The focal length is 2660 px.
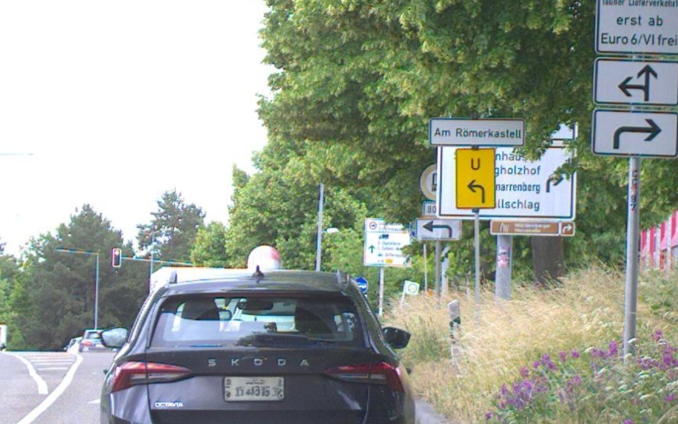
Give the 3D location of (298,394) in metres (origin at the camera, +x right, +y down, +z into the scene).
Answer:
(-0.21, 0.95, 13.89)

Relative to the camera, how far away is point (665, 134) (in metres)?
18.3

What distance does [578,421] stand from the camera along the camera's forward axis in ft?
59.9

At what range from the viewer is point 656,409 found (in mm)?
16114

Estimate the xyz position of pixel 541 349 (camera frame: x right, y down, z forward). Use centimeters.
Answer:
(153, 104, 2020)

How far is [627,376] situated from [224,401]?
6119mm

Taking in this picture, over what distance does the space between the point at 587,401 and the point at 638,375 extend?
39.6 inches

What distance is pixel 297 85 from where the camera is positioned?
45.2 m

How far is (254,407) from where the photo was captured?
13.7 m

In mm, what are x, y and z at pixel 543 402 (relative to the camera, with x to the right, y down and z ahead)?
(1430, 1326, 18685)

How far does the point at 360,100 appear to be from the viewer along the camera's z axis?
41.5 metres

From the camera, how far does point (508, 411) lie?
844 inches

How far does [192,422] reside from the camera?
13805 mm

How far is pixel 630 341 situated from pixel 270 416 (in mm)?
7037

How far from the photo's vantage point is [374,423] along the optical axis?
1389 cm
